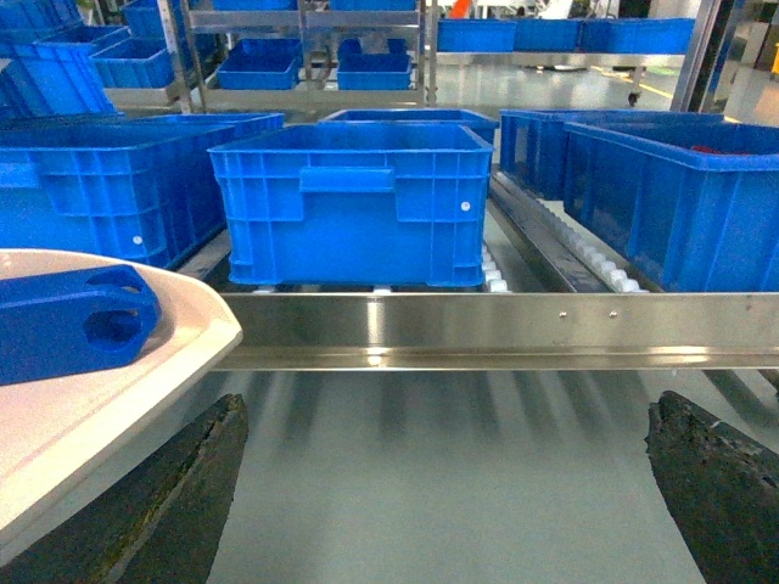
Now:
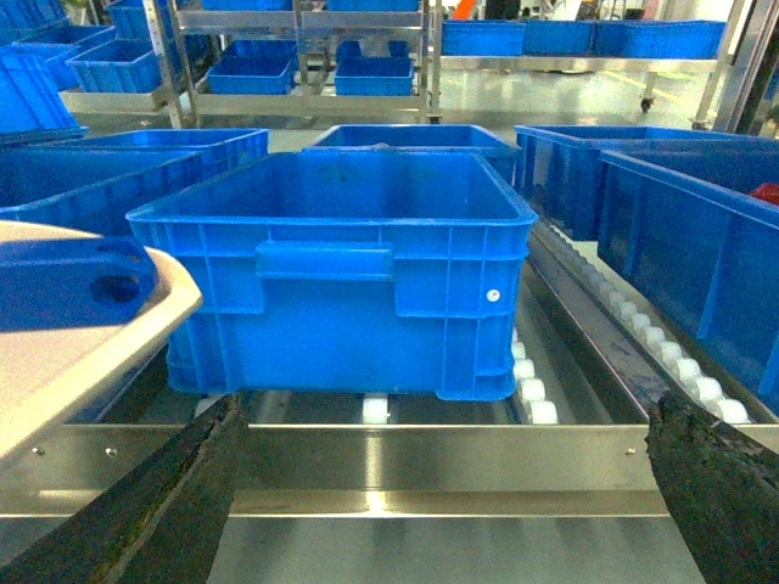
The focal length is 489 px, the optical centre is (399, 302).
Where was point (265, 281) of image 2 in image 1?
[305, 195]
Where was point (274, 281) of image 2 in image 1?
[311, 195]
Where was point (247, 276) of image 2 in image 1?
[292, 193]
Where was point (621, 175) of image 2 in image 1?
[579, 140]
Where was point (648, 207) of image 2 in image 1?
[597, 163]
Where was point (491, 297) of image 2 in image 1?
[463, 207]
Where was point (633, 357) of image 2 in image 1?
[573, 262]
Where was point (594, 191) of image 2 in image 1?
[561, 158]
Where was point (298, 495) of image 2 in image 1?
[327, 352]
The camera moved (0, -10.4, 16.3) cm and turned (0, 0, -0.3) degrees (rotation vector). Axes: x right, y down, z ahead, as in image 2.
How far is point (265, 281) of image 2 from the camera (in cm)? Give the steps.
Match in image 1: (305, 195)
Lens distortion: small
Without the rotation = (305, 195) rotated by (0, 0, 0.3) degrees = (306, 195)
Parallax in y = 195 - 281 = -86 px
Pixels from centre = 195 - 302 = -107 px
Depth = (focal length × move down - pixels from centre × move ahead) / parallax = (489 × (-10.4) - (-107) × 16.3) / (-86) = (-5085.6 - (-1744.1)) / (-86) = -3341.5 / (-86) = 38.9 cm
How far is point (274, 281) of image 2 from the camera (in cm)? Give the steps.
Match in image 1: (311, 195)
Lens distortion: small
Without the rotation = (311, 195) rotated by (0, 0, 0.3) degrees = (312, 195)
Parallax in y = 195 - 281 = -86 px
Pixels from centre = 195 - 302 = -107 px
Depth = (focal length × move down - pixels from centre × move ahead) / parallax = (489 × (-10.4) - (-107) × 16.3) / (-86) = (-5085.6 - (-1744.1)) / (-86) = -3341.5 / (-86) = 38.9 cm
